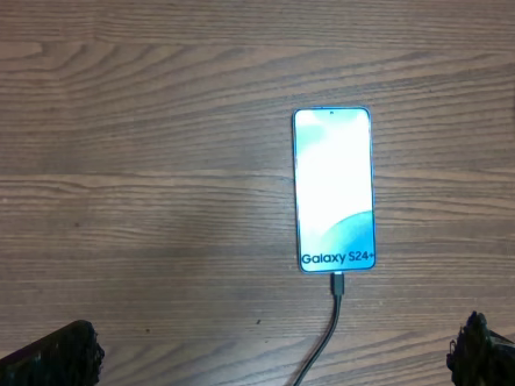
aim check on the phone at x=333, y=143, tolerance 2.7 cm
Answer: nope
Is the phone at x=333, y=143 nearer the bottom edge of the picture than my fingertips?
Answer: nope
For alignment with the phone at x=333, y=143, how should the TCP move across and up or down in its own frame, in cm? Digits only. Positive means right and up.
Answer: 4.7, -3.0
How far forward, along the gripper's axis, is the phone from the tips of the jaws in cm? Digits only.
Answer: 28.3
